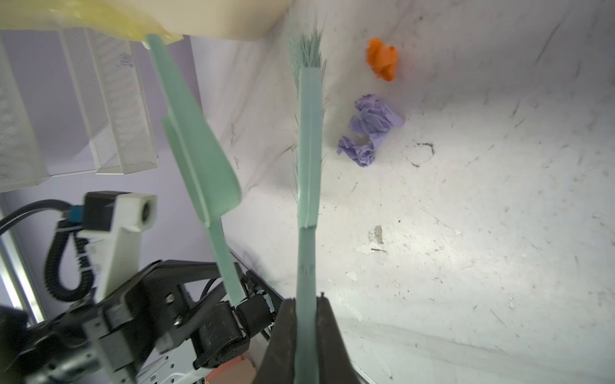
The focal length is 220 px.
How far from the camera would you say the crumpled orange paper scrap near x=382, y=59 is, in cm? -> 17.2 cm
What gripper opening do I need for the crumpled orange paper scrap near x=382, y=59, in cm? -> 2.5 cm
What's the length of the vector from the crumpled lilac paper scrap near x=373, y=128 to the crumpled orange paper scrap near x=382, y=59, in cm? -> 5.1 cm
